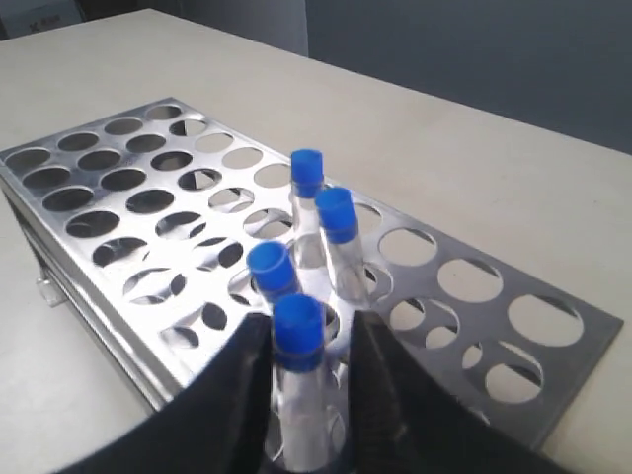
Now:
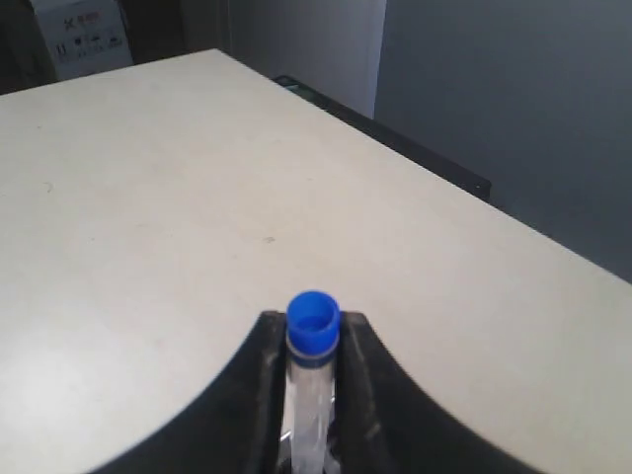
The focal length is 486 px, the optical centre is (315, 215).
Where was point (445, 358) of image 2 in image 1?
[294, 148]
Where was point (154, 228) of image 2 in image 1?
[78, 107]
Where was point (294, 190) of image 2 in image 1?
[197, 78]
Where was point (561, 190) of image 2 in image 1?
[460, 95]
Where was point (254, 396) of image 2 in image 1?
on the gripper
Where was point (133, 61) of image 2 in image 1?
hidden
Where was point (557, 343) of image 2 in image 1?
[383, 133]
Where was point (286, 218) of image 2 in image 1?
[187, 93]
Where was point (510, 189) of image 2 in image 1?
hidden
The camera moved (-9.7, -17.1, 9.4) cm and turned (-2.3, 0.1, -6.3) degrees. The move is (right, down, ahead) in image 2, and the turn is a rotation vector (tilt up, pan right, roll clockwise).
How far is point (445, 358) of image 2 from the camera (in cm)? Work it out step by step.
In image 1: (294, 148)
Lens distortion: small
Corrected for the turn = (294, 148) rotated by (2.3, -0.1, 6.3) degrees = (302, 126)
Shift in y = 126 - 358 = -232 px
Pixels from centre = 126 - 215 = -89 px
Depth = (focal length * move down - pixels from centre * move ahead) / shift = (486 * (-17.1) - (-89) * 9.4) / (-232) = (-8310.6 - (-836.6)) / (-232) = -7474 / (-232) = 32.2 cm
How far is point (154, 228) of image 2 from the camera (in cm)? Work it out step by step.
In image 1: (78, 107)
Lens distortion: small
Corrected for the turn = (78, 107) rotated by (2.3, -0.1, 6.3) degrees = (89, 60)
Shift in y = 60 - 228 = -168 px
Pixels from centre = 60 - 215 = -155 px
Depth = (focal length * move down - pixels from centre * move ahead) / shift = (486 * (-17.1) - (-155) * 9.4) / (-168) = (-8310.6 - (-1457)) / (-168) = -6853.6 / (-168) = 40.8 cm
